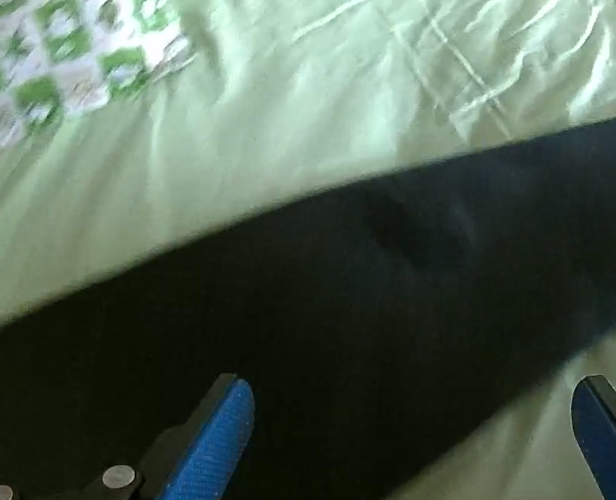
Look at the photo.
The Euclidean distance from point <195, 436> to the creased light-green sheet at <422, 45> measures 12.2 in.
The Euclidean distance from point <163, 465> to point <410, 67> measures 11.6 in.
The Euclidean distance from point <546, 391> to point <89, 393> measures 8.0 in.
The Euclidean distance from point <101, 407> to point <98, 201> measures 4.9 in.
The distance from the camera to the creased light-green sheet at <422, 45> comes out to 12.3 in.
